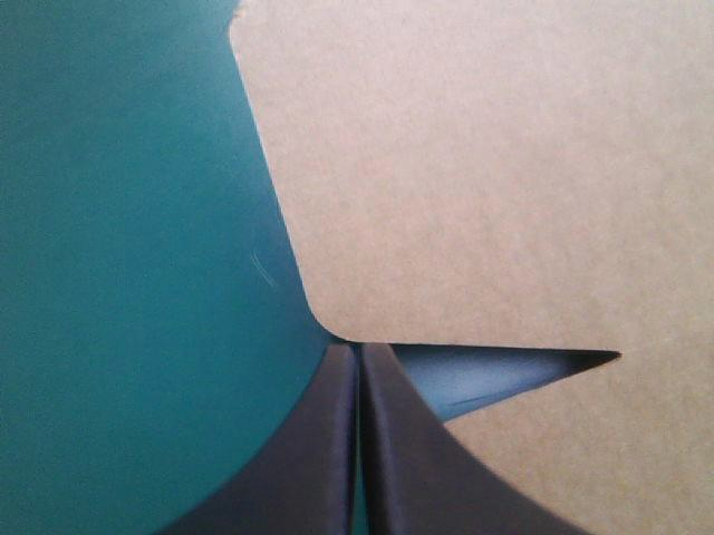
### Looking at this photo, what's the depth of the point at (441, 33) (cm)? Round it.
26

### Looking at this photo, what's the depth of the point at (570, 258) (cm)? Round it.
22

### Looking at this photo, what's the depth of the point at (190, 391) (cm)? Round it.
22

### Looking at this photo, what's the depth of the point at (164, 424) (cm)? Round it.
22

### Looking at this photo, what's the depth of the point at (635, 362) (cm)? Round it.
21

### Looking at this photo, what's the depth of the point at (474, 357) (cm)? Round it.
21

